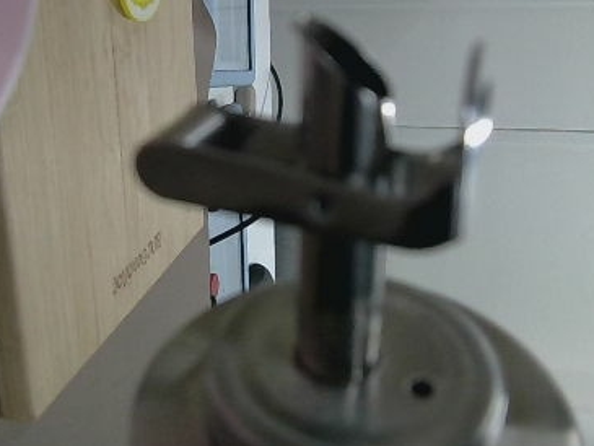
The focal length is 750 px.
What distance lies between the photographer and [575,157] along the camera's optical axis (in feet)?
7.744

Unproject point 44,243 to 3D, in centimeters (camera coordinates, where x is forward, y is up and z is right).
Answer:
(31.9, -0.9, -10.8)

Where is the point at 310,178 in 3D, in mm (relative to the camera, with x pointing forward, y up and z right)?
(167, 10, 3)

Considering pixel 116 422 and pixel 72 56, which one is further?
pixel 116 422

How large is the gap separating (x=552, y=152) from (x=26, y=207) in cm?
226.4

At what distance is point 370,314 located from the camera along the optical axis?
0.174 metres

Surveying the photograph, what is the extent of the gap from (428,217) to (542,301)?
8.222ft

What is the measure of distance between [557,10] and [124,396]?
2.096 m

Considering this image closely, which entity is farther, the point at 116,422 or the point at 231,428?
the point at 116,422

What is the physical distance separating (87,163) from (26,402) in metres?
0.110

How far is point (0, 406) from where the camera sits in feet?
1.059

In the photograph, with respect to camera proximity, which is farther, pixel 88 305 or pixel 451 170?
pixel 88 305

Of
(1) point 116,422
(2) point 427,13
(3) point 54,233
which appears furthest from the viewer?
(2) point 427,13

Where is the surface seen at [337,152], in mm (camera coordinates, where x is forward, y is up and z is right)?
(160, 15, 9)

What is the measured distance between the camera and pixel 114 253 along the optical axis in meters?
0.392

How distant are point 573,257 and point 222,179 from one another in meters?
2.455

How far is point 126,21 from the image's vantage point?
384 mm

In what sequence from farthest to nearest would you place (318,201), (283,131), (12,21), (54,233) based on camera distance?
1. (54,233)
2. (283,131)
3. (318,201)
4. (12,21)

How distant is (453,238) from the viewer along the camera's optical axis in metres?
0.167

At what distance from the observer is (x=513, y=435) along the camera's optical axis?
0.601 feet

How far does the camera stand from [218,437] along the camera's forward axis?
0.176 meters

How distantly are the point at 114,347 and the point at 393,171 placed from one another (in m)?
0.316

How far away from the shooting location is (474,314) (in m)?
0.206
